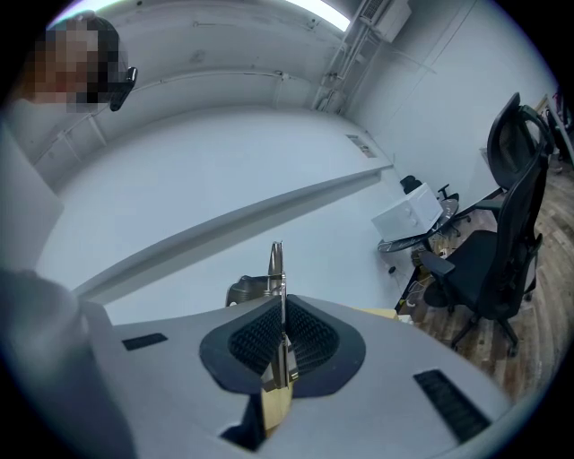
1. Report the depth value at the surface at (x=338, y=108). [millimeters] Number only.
2335
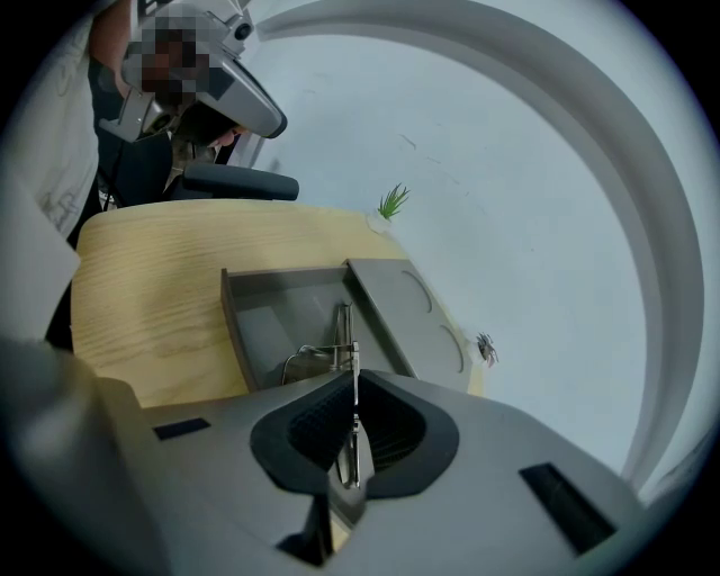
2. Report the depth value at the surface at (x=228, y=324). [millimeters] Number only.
113
